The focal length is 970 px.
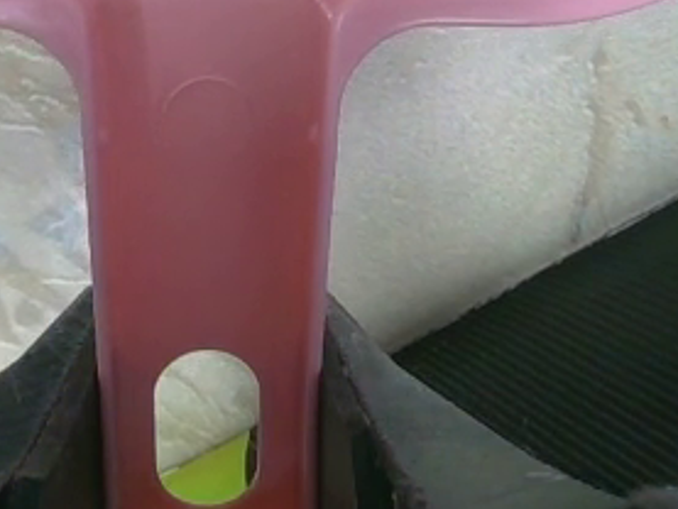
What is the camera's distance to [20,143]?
15.8 cm

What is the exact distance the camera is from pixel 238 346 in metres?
0.11

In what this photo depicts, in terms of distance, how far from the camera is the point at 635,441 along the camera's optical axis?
16.6 cm

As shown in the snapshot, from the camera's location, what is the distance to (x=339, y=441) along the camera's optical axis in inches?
4.38

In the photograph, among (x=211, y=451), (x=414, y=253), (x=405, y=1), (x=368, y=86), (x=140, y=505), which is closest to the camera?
(x=405, y=1)

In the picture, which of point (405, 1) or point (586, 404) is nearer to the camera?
point (405, 1)

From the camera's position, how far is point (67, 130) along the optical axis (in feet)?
0.52

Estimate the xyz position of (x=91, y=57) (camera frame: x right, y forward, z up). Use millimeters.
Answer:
(-25, 95, 20)

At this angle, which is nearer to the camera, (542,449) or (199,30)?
(199,30)

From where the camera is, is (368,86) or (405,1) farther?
(368,86)

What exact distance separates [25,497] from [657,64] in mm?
130

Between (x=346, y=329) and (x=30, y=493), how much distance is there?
0.06 m

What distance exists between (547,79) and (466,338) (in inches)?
2.24

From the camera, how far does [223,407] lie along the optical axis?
0.702 feet

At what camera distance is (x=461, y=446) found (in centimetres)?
9.3

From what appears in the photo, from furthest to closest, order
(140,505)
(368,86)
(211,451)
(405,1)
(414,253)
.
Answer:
(211,451) > (414,253) > (368,86) > (140,505) > (405,1)

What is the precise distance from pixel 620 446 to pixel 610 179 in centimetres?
4.8

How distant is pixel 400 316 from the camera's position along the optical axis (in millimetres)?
201

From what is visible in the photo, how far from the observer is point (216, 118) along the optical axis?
0.10 meters

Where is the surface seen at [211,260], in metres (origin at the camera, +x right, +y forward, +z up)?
(-0.014, 0.107, -0.001)

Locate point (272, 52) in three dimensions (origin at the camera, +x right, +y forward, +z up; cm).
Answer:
(-0.7, 9.9, 2.1)

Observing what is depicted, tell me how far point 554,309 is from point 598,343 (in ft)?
0.04
